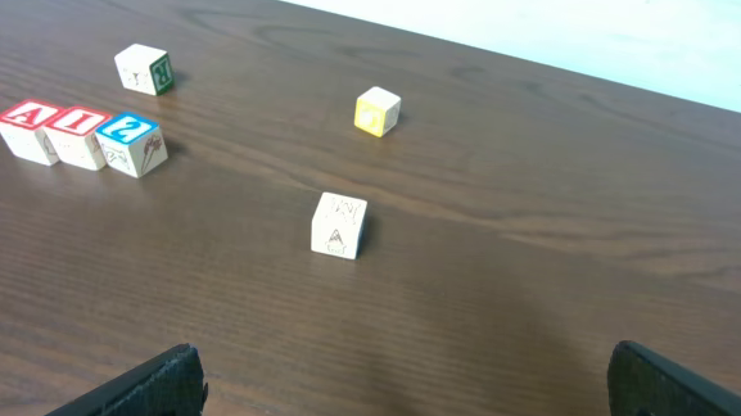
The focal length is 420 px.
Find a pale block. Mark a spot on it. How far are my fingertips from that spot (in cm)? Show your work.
Where the fingertips would meet: at (398, 375), depth ≈ 9.5 cm
Pale block: at (22, 121), depth ≈ 27.8 cm
Ahead = object depth - fingertip depth = 27.8 - 9.5 = 18.3 cm
Right of the fingertips ≈ -25.3 cm
Down from the fingertips ≈ -10.3 cm
Straight-line distance = √(ahead² + right² + down²) = √(18.3² + (-25.3)² + (-10.3)²) = 32.9 cm
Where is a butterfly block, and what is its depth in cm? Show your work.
Pixel: (130, 136)
Edge pixels: (118, 115), (146, 172)
Size in pixels = √((146 - 118)² + (172 - 115)²) = 64 px
Actual size ≈ 4.4 cm
Depth = focal length · actual size / size in pixels = 420 · 4.4 / 64 = 28.9 cm
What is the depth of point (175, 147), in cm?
33.0
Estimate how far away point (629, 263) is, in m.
0.325
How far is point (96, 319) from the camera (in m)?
0.225
